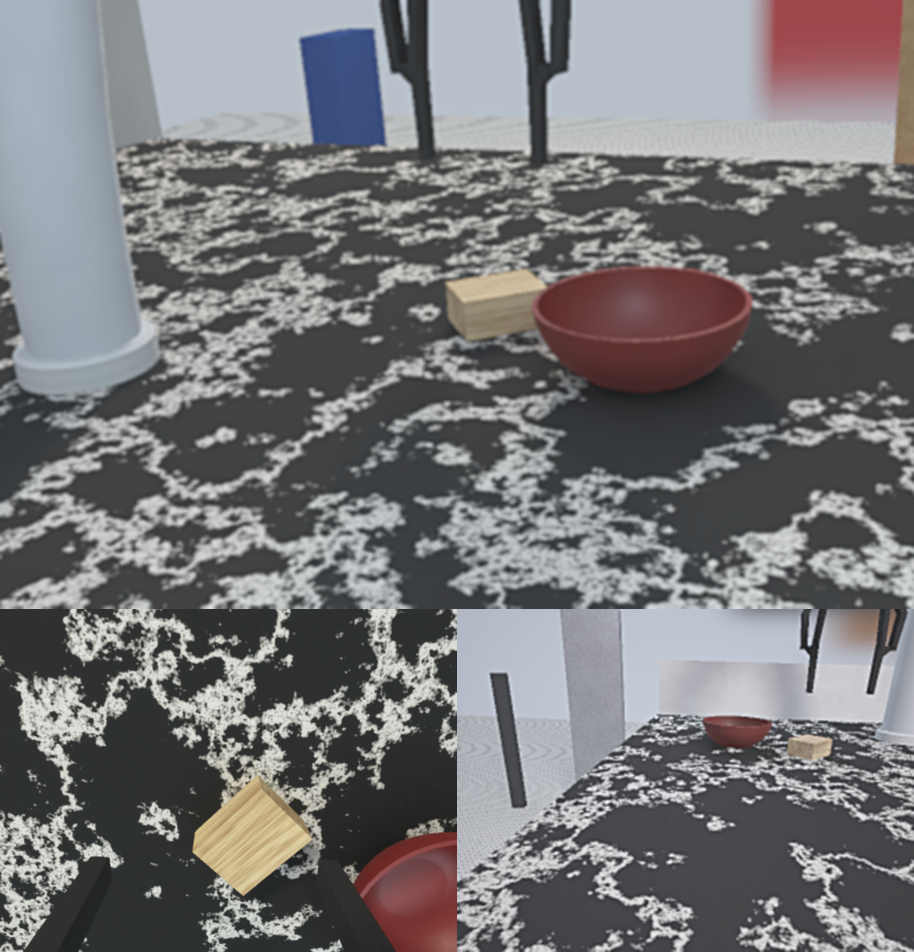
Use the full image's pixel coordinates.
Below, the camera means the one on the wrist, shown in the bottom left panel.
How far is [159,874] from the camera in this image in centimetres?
26.0

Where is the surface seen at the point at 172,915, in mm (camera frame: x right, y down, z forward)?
(-42, 100, 272)

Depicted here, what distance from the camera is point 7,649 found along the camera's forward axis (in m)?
0.209

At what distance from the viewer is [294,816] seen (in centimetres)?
22.9

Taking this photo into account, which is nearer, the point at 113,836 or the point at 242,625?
the point at 242,625

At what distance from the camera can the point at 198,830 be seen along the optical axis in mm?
246

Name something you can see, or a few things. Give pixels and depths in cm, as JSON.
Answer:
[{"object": "block", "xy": [250, 836], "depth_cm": 22.1}, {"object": "bowl", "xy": [414, 892], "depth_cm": 26.3}]

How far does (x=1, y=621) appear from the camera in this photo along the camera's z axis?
0.670 feet

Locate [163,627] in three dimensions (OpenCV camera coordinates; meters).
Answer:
(-0.036, -0.086, 0.207)

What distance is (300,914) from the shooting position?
10.75 inches

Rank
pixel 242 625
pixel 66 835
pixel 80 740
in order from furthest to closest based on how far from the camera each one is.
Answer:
pixel 66 835
pixel 80 740
pixel 242 625

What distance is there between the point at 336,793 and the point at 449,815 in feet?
0.262

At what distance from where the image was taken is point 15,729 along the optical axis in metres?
0.224

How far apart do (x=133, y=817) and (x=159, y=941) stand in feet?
0.342

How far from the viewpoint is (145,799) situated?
0.790 feet

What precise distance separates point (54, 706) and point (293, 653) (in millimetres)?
145

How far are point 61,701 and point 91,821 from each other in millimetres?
80

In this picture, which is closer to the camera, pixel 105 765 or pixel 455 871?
pixel 105 765
